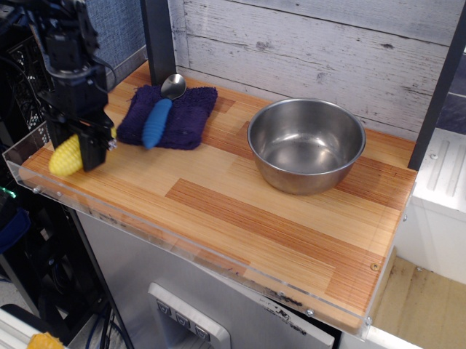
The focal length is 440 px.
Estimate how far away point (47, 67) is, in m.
0.423
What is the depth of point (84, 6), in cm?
39.8
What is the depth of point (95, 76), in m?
0.448
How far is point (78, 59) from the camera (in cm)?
41.8
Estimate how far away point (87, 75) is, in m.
0.439
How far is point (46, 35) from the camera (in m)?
0.404
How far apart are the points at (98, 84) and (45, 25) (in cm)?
7.3
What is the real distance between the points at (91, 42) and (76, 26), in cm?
2.0
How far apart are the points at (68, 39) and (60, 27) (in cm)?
2.5
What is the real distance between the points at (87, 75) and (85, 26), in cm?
5.0
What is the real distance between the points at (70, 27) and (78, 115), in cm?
8.5
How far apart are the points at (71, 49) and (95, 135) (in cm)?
8.8
